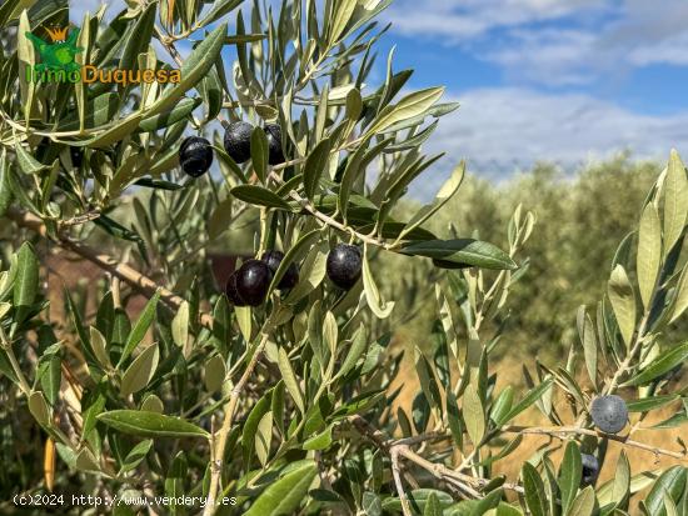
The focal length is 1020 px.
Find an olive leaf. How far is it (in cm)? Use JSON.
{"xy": [150, 424], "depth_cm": 42.9}
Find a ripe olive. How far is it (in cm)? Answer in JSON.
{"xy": [344, 265], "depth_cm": 42.6}
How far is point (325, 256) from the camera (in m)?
0.433
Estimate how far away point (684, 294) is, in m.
0.469
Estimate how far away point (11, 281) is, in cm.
47.1
